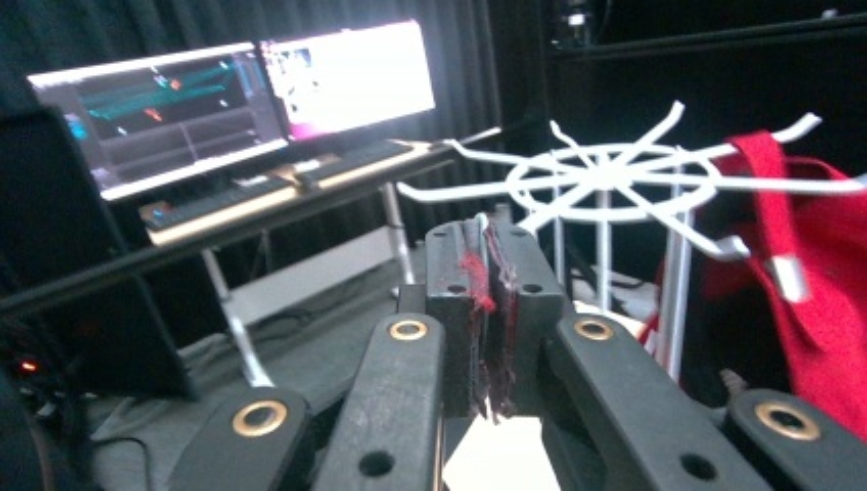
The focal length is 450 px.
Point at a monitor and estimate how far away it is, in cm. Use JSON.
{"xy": [170, 115], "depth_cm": 135.4}
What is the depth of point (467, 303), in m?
0.080
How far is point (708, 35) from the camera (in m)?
1.114
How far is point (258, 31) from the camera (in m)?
1.842
